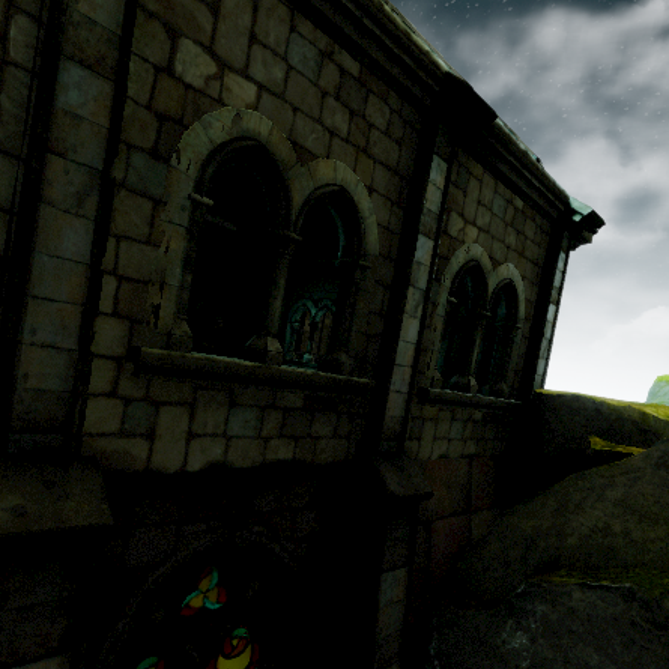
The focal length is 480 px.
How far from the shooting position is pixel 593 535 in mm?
5809

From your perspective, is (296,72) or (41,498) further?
(296,72)

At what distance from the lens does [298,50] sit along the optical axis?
4.39m

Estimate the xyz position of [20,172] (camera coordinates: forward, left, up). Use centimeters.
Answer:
(301, 198, 101)

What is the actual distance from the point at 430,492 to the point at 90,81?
4946mm

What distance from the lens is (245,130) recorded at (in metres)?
4.04

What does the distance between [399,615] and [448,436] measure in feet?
8.24

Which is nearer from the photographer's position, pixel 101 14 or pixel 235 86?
pixel 101 14

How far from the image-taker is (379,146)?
525cm

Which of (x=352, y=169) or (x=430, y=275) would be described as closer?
(x=352, y=169)

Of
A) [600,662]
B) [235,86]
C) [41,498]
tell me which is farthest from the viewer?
[600,662]

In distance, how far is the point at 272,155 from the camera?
4.23 m

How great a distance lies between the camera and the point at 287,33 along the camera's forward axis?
4285 millimetres

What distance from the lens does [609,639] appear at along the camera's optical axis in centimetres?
482

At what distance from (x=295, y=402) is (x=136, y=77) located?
289 cm

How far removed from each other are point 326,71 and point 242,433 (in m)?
3.37

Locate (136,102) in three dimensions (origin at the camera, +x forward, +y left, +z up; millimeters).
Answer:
(3406, 1375, 1575)

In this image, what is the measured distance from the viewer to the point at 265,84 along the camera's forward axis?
164 inches

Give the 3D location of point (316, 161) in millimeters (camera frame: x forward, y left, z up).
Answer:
(4615, 184, 1565)

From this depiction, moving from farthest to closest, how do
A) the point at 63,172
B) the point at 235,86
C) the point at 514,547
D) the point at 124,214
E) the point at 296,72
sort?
1. the point at 514,547
2. the point at 296,72
3. the point at 235,86
4. the point at 124,214
5. the point at 63,172

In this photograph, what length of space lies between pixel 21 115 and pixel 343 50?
9.65ft

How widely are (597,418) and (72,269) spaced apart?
736 centimetres

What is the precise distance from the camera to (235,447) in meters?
4.18
